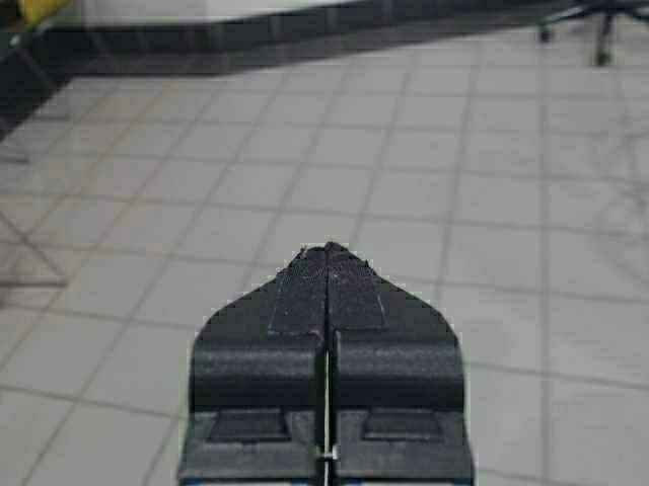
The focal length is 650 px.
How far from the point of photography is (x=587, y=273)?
5.460 ft

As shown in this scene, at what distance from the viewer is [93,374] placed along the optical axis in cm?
159.8

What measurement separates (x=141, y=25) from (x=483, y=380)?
90.62 inches

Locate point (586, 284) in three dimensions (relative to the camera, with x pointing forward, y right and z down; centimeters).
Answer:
(163.7, 58.8, 13.9)

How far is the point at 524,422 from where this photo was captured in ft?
4.44

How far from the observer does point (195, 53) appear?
299.6 cm

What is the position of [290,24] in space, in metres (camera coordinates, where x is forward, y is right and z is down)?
(2.919, -0.273, -0.913)

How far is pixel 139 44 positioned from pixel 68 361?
5.974 feet

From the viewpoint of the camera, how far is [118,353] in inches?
64.54

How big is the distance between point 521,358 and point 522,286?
23.6 centimetres

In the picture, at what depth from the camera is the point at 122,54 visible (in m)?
3.05

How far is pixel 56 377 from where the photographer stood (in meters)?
1.61

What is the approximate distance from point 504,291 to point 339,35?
68.88 inches

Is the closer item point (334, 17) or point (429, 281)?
point (429, 281)

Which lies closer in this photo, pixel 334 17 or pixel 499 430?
pixel 499 430

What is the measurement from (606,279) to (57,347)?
1.41 metres

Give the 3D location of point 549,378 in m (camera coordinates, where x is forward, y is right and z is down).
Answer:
(1.432, 0.432, 0.329)

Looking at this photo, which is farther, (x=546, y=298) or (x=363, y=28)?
(x=363, y=28)

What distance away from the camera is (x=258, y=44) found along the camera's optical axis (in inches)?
116.53

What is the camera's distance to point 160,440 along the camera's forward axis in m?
1.43

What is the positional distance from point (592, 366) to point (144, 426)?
1.00 meters
